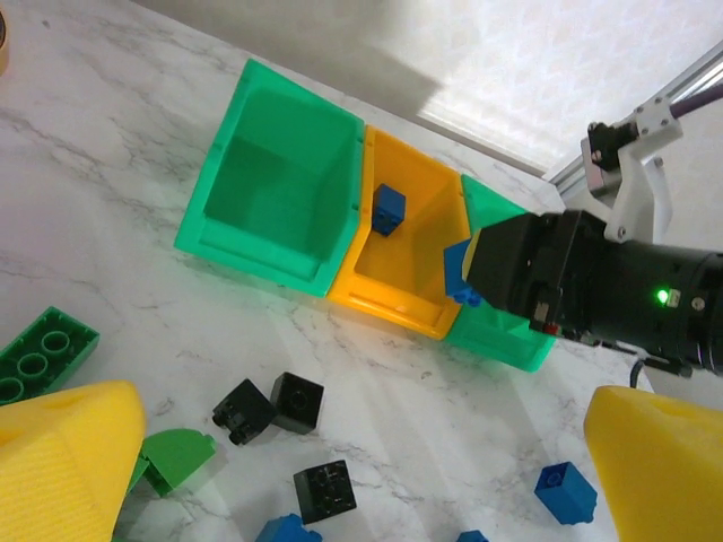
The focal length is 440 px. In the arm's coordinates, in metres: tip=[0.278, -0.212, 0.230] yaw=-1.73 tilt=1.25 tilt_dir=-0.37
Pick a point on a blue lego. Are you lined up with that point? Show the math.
Blue lego: at (563, 490)
Where the gripper would land if lowered vertically: (152, 528)
Offset right in the picture ≈ 0.324 m
Offset up in the picture ≈ 0.054 m
Picture right, in the arm's axes = (cos(yaw), sin(yaw)) = (cos(-1.73), sin(-1.73)) = (-0.159, -0.987)
Picture up, in the arm's axes = (-sin(yaw), cos(yaw)) = (0.987, -0.159)
Move = offset right * picture right + offset up * picture up = 0.324 * (-0.159, -0.987) + 0.054 * (0.987, -0.159) = (0.002, -0.328) m
New position = tip + move = (0.278, -0.212) + (0.002, -0.328) = (0.280, -0.540) m
Length of the move = sqrt(0.002^2 + (-0.328)^2) = 0.328 m
Lined up (within 0.02 m)? 0.328 >= 0.02, so no
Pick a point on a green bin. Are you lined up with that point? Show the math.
Green bin: at (272, 213)
Where the gripper would land if lowered vertically: (152, 528)
Offset right in the picture ≈ 0.030 m
Offset up in the picture ≈ 0.257 m
Picture right, in the arm's axes = (cos(yaw), sin(yaw)) = (cos(-1.73), sin(-1.73)) = (-0.159, -0.987)
Picture up, in the arm's axes = (-sin(yaw), cos(yaw)) = (0.987, -0.159)
Move = offset right * picture right + offset up * picture up = 0.030 * (-0.159, -0.987) + 0.257 * (0.987, -0.159) = (0.249, -0.070) m
New position = tip + move = (0.278, -0.212) + (0.249, -0.070) = (0.527, -0.282) m
Length of the move = sqrt(0.249^2 + (-0.070)^2) = 0.259 m
Lined up (within 0.02 m)? 0.259 >= 0.02, so no
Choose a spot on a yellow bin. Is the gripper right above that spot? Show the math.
Yellow bin: at (402, 299)
Where the gripper would land if lowered vertically: (152, 528)
Offset right in the picture ≈ 0.143 m
Offset up in the picture ≈ 0.180 m
Picture right, in the arm's axes = (cos(yaw), sin(yaw)) = (cos(-1.73), sin(-1.73)) = (-0.159, -0.987)
Picture up, in the arm's axes = (-sin(yaw), cos(yaw)) = (0.987, -0.159)
Move = offset right * picture right + offset up * picture up = 0.143 * (-0.159, -0.987) + 0.180 * (0.987, -0.159) = (0.155, -0.170) m
New position = tip + move = (0.278, -0.212) + (0.155, -0.170) = (0.433, -0.382) m
Length of the move = sqrt(0.155^2 + (-0.170)^2) = 0.230 m
Lined up (within 0.02 m)? 0.230 >= 0.02, so no
